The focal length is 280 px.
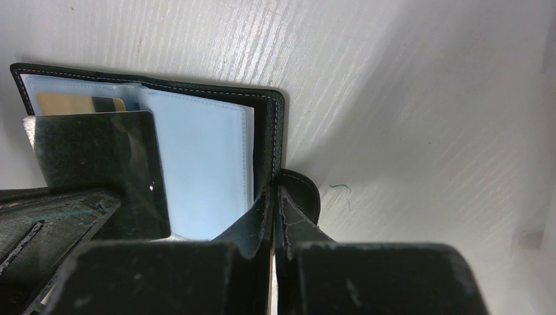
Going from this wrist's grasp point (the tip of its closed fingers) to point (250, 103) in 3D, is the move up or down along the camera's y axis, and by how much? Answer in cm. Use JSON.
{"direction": "up", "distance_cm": 4.3}

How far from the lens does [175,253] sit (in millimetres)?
33

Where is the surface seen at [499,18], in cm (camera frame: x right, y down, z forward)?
(7.8, -4.9, 9.8)

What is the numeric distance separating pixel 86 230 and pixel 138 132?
0.199 feet

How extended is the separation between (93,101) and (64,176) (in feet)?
0.136

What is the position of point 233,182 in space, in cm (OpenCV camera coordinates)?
(-2.4, 1.3, 15.4)

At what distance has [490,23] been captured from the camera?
0.326 feet

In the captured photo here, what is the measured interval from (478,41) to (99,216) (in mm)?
192

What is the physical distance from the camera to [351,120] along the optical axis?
0.128 meters

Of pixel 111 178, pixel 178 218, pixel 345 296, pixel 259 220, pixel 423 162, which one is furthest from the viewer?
pixel 178 218

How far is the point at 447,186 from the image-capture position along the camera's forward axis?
0.130m

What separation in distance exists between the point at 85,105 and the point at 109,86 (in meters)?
0.018

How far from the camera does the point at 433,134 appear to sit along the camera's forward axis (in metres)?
0.121

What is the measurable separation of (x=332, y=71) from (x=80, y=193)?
14.0cm

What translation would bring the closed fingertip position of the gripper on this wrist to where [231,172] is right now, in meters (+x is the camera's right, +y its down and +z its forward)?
(-0.022, -0.009, 0.002)

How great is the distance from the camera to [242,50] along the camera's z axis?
12.7cm

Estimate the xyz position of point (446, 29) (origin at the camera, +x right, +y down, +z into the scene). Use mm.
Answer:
(63, -47, 104)

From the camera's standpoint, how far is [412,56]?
0.362 feet

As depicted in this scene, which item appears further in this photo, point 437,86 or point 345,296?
point 437,86

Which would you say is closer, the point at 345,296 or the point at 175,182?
the point at 345,296

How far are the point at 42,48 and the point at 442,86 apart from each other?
0.667 feet

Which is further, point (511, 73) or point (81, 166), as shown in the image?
point (81, 166)

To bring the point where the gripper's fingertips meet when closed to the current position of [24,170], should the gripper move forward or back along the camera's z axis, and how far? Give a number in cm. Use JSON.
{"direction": "forward", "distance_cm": 5.9}

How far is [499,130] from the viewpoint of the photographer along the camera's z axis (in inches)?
4.48

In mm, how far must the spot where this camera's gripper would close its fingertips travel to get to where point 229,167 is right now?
26

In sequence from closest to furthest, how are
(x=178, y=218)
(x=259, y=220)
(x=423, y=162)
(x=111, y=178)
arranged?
(x=259, y=220)
(x=423, y=162)
(x=111, y=178)
(x=178, y=218)

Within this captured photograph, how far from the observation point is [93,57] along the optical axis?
0.150 meters
